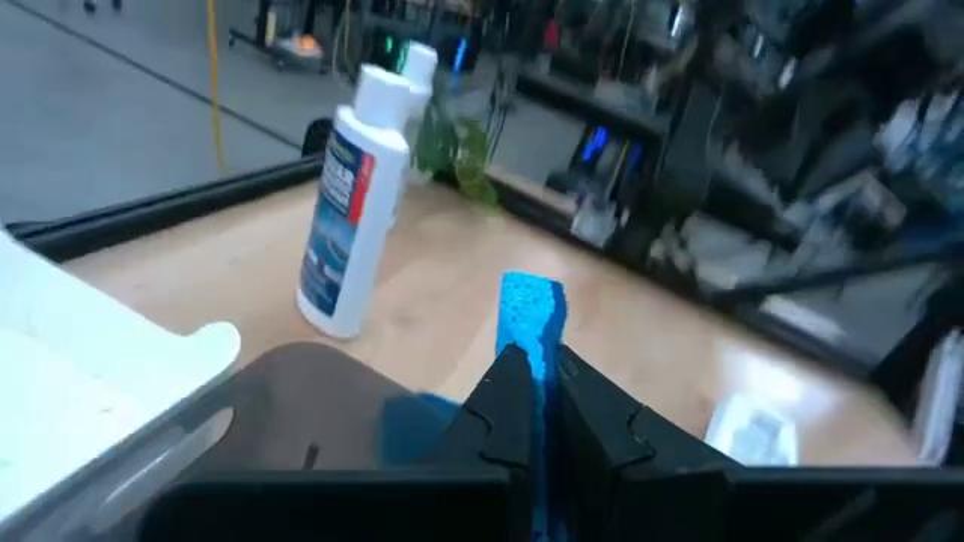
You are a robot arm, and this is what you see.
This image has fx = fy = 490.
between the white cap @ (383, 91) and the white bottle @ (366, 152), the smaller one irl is the white cap.
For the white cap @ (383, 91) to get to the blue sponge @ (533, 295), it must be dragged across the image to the right.
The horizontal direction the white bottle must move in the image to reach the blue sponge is right.
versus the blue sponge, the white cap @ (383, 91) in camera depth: farther
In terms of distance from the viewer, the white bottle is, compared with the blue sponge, farther.
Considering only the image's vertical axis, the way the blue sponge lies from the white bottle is down.
